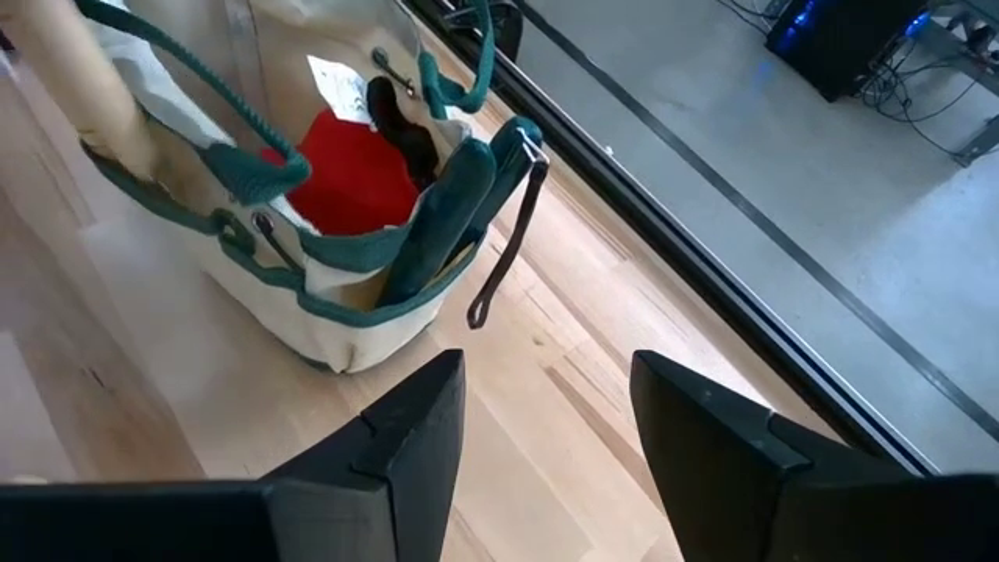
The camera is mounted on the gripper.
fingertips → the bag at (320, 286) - 11.9 centimetres
